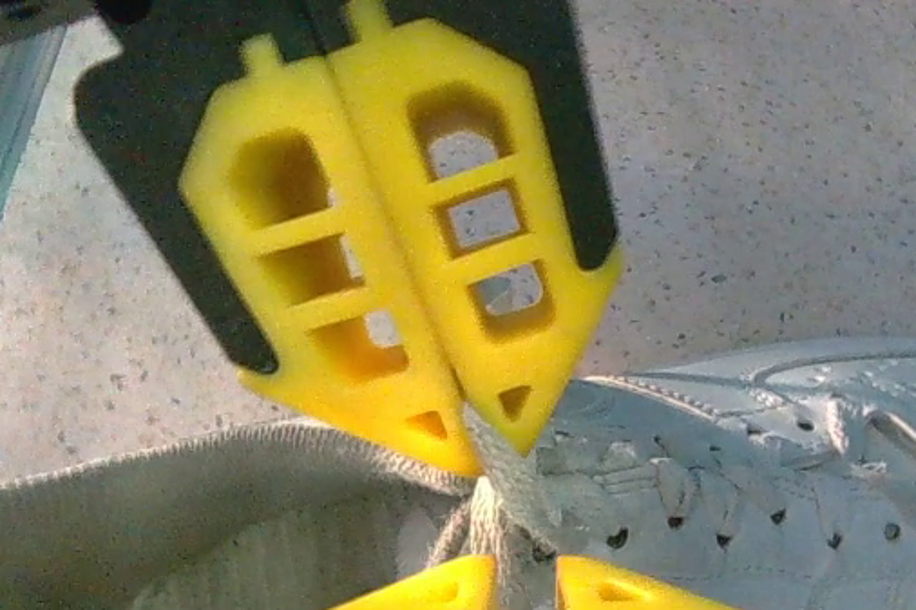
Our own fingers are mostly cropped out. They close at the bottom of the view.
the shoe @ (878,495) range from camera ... 14.5 cm
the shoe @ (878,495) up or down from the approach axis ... down
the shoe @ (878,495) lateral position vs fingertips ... right by 7.3 cm
